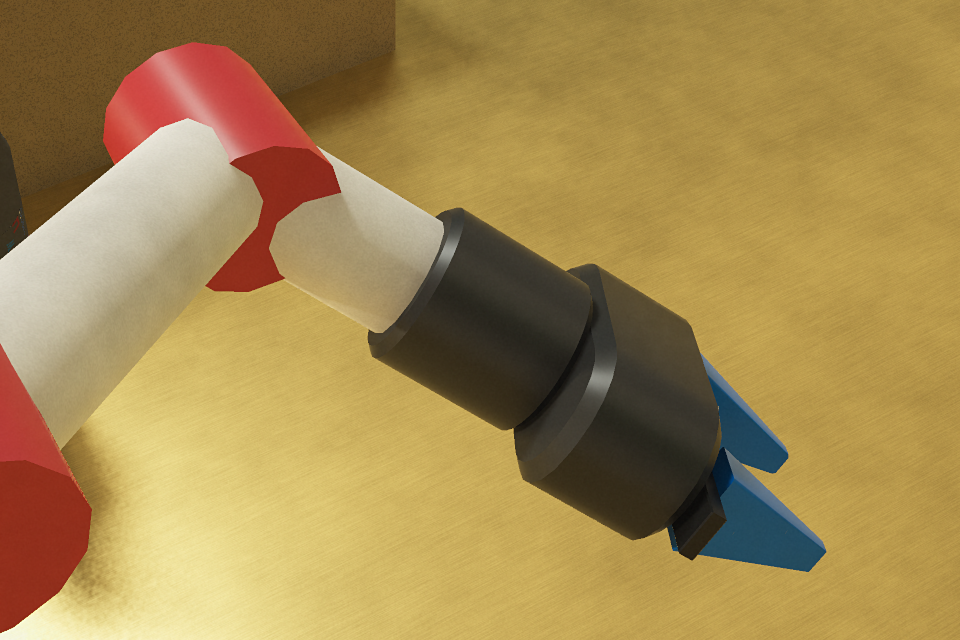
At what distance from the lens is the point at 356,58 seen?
0.924m

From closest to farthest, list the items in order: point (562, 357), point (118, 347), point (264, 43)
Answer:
point (118, 347), point (562, 357), point (264, 43)

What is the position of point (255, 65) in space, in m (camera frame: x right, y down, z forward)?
(-0.122, -0.138, 0.879)

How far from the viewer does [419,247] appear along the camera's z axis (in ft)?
1.664

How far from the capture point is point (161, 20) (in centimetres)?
82.2

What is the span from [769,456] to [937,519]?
15.0cm

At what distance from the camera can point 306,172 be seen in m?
0.487

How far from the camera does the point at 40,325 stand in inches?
14.25

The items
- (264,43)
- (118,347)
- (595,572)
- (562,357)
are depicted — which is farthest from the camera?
(264,43)

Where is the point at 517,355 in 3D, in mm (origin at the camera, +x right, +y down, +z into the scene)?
(12, 11, 509)

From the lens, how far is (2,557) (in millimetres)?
326

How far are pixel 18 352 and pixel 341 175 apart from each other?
0.565ft

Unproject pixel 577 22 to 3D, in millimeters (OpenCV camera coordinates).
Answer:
(58, -177, 967)

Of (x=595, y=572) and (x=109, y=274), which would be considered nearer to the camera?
(x=109, y=274)

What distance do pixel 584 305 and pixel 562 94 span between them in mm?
412

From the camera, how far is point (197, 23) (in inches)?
32.96

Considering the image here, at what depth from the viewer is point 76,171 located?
2.773ft

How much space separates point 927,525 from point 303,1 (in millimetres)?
425

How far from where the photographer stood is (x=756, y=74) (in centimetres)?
93.6

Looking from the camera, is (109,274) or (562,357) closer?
(109,274)

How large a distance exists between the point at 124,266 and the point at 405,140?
0.490m

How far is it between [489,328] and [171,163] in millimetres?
114

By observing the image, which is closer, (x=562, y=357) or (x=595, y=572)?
(x=562, y=357)
